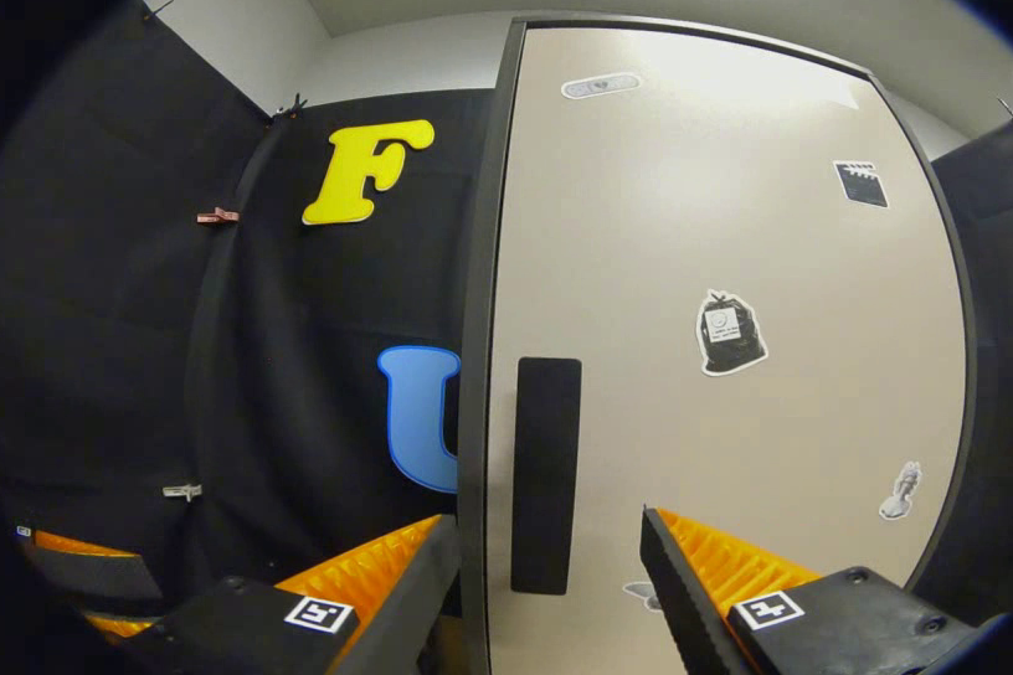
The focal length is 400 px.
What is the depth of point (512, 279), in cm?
22.3
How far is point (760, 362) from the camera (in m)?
0.198
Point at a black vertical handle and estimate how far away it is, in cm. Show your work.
Pixel: (545, 477)
Endpoints: (512, 474), (577, 477)
Apparent span = sqrt((577 - 512)^2 + (477 - 474)^2) = 65 px
True span: about 3.5 cm
Distance = focal length * true span / apparent span = 400 * 3.5 / 65 = 21.5 cm
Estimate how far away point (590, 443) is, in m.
0.202
